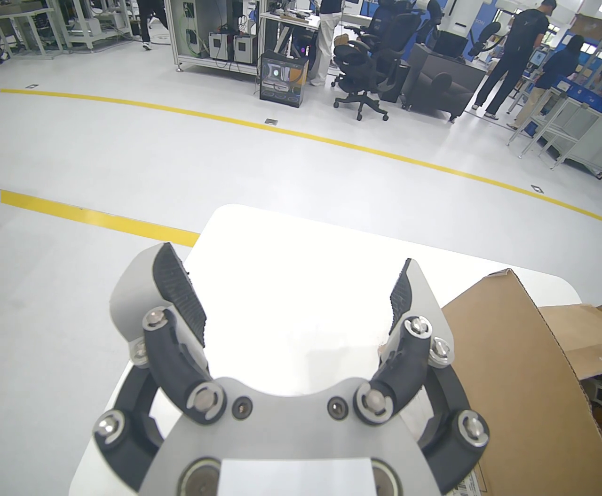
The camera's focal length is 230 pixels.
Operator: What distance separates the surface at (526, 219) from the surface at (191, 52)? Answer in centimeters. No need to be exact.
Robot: Looks like 411cm.
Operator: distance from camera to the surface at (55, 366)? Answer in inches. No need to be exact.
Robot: I'd say 32in.
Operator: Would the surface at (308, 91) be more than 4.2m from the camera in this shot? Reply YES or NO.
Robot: NO.
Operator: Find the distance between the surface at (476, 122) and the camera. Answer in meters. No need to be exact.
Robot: Close to 3.18m.
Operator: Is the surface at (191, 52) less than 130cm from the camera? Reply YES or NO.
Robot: NO.
